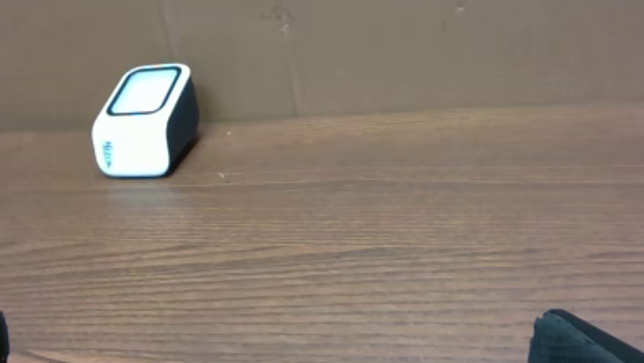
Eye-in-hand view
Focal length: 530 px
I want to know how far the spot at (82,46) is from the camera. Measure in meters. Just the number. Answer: 0.67
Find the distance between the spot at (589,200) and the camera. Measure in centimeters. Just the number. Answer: 44
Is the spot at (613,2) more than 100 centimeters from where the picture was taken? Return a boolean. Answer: false
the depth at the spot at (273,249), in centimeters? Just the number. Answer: 43
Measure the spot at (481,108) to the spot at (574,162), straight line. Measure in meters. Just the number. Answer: 0.14
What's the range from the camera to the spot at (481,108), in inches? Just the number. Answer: 24
